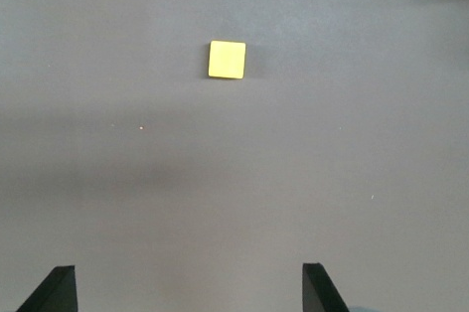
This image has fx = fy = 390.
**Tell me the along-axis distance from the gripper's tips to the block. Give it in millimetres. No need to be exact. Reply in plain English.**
In the gripper's forward direction, the gap from the tips to the block measures 401 millimeters.

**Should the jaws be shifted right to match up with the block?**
yes

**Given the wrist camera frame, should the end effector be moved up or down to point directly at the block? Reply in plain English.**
Going by the hand-eye camera, the hand must shift toward the block up.

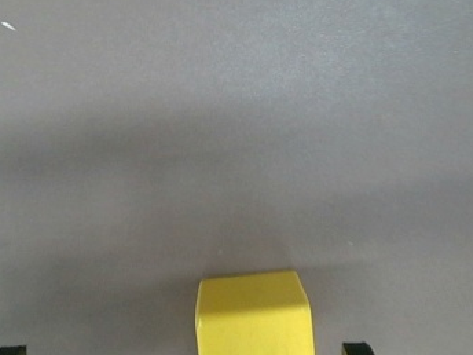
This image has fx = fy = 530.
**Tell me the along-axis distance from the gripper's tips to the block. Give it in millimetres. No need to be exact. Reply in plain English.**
In the gripper's forward direction, the gap from the tips to the block measures 62 millimeters.

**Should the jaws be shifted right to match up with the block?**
yes

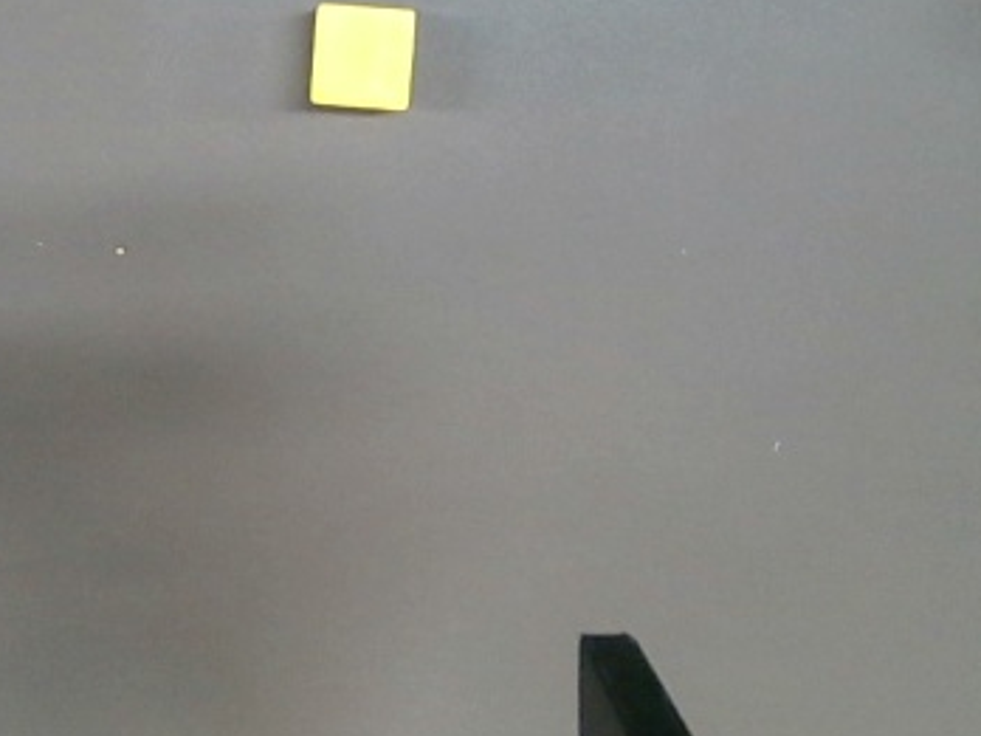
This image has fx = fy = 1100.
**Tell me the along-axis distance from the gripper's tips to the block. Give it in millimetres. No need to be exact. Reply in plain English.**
In the gripper's forward direction, the gap from the tips to the block measures 401 millimeters.

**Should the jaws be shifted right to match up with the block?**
yes

